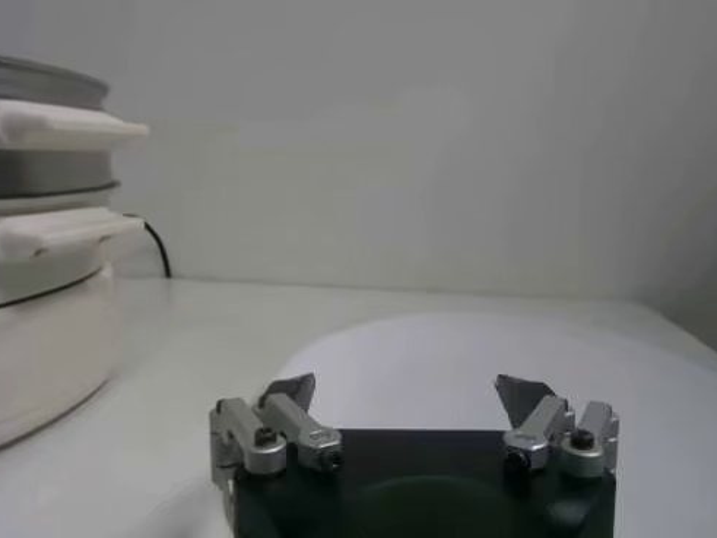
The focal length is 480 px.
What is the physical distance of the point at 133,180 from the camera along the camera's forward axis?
64.8 cm

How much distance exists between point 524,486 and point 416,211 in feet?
1.609

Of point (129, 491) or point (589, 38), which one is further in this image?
point (589, 38)

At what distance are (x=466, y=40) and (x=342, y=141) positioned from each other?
187 mm

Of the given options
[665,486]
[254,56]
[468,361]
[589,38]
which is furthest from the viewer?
[254,56]

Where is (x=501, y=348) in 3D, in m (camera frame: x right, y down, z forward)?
(0.131, 0.073, 0.431)

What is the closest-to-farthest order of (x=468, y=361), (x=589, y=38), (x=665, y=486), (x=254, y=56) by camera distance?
(x=665, y=486)
(x=468, y=361)
(x=589, y=38)
(x=254, y=56)

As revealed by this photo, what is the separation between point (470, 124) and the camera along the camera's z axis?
1.868 feet

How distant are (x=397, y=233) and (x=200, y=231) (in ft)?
0.865

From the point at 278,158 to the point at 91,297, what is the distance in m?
0.329

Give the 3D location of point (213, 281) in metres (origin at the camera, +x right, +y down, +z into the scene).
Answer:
(-0.194, 0.017, 0.655)

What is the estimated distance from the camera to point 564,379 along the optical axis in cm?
38.2

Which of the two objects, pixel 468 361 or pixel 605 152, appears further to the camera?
pixel 605 152

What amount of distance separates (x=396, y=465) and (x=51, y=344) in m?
0.257

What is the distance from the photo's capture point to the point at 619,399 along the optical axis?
1.119 ft

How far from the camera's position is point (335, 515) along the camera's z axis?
4.84 inches

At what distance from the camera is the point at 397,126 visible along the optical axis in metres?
0.583

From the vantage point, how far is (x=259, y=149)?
0.615 m

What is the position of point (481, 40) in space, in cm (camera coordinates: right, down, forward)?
(14.2, -26.4, 54.5)

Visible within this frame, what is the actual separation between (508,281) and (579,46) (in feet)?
0.942

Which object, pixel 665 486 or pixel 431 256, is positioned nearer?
pixel 665 486

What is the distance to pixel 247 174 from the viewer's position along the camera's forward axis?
62.4 cm

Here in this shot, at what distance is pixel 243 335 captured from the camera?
47.3 cm
